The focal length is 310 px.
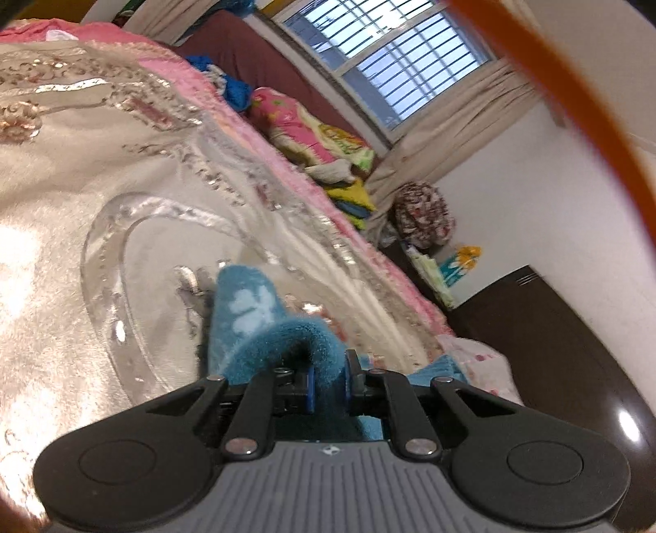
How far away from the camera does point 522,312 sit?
4.661ft

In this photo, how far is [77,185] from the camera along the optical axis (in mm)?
185

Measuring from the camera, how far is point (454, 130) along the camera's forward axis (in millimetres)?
2061

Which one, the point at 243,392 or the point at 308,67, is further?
the point at 308,67

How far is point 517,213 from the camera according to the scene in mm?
1932

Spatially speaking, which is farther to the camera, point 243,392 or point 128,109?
point 128,109

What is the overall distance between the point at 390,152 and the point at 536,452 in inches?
92.78

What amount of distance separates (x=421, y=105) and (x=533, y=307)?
1976mm

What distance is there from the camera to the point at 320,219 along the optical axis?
2.609 feet

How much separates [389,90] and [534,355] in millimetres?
2294

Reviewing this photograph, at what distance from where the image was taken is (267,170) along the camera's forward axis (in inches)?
28.45

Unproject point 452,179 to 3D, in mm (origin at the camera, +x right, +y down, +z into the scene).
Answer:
(1074, -924, 2463)

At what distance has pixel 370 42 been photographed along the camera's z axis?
6.502 feet

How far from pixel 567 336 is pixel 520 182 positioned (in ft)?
4.661

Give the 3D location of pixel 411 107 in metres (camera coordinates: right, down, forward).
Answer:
(0.707, -1.551, 2.316)

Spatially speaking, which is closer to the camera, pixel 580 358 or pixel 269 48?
pixel 580 358

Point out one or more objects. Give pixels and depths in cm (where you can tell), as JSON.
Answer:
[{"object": "barred window", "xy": [394, 66]}, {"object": "orange band", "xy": [574, 103]}, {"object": "dark cabinet", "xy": [554, 328], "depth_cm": 122.7}, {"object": "small blue fleece garment", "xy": [246, 312]}, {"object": "shiny cream bedspread", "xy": [82, 185], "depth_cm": 19.1}]

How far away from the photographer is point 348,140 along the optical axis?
1.886m
